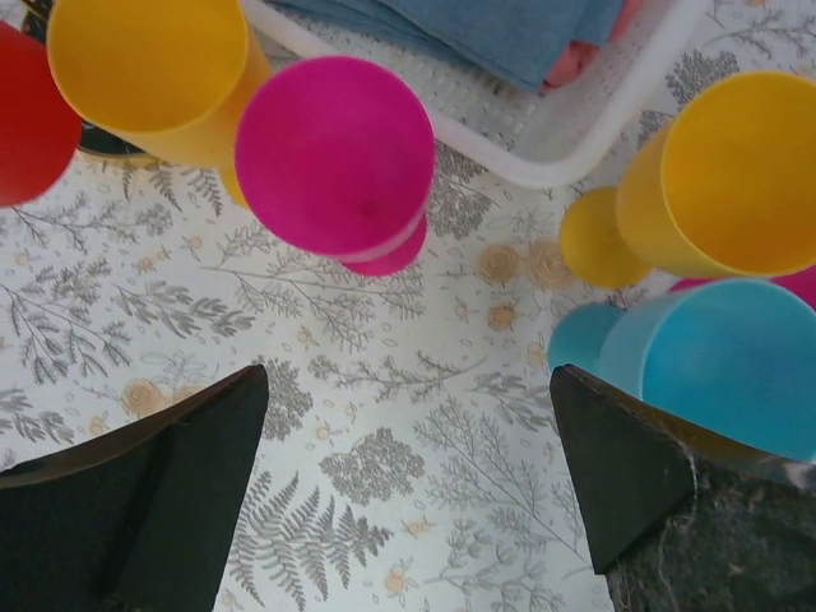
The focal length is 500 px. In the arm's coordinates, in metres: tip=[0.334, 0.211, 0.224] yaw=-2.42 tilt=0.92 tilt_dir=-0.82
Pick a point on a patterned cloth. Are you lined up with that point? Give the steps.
Patterned cloth: at (409, 440)
Going straight down, the gripper lands at: (424, 350)
Gap right in the image ≈ -0.011 m
Gap up in the image ≈ -0.066 m
Image right, in the arm's axes = (cos(yaw), sin(yaw)) = (cos(-2.42), sin(-2.42)) = (-0.751, -0.661)
Image up, in the arm's axes = (-sin(yaw), cos(yaw)) = (0.661, -0.751)
Move = gap right × image right + gap up × image up = -0.011 × (-0.751, -0.661) + (-0.066) × (0.661, -0.751) = (-0.035, 0.057) m
Target = tip + move = (0.334, 0.211) + (-0.035, 0.057) = (0.299, 0.268) m
Distance to move = √((-0.035)² + 0.057²) = 0.067 m
Lined up (within 0.02 m)? 0.067 ≥ 0.02, so no
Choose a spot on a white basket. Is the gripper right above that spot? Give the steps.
White basket: at (528, 126)
Going straight down, the gripper lands at: (424, 350)
Gap right in the image ≈ 0.077 m
Gap up in the image ≈ 0.161 m
Image right, in the arm's axes = (cos(yaw), sin(yaw)) = (cos(-2.42), sin(-2.42)) = (-0.751, -0.661)
Image up, in the arm's axes = (-sin(yaw), cos(yaw)) = (0.661, -0.751)
Move = gap right × image right + gap up × image up = 0.077 × (-0.751, -0.661) + 0.161 × (0.661, -0.751) = (0.049, -0.172) m
Target = tip + move = (0.334, 0.211) + (0.049, -0.172) = (0.383, 0.039) m
Distance to move = √(0.049² + (-0.172)²) = 0.179 m
Lined up (within 0.02 m)? 0.179 ≥ 0.02, so no
